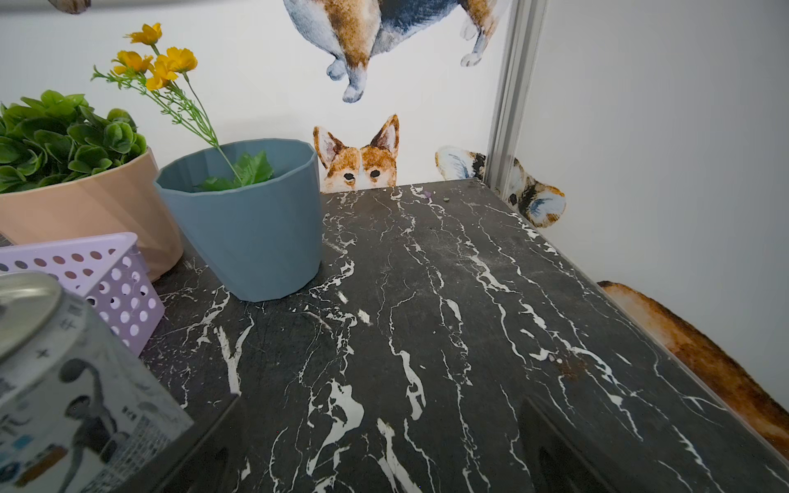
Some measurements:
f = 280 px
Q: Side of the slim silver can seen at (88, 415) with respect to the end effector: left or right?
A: left
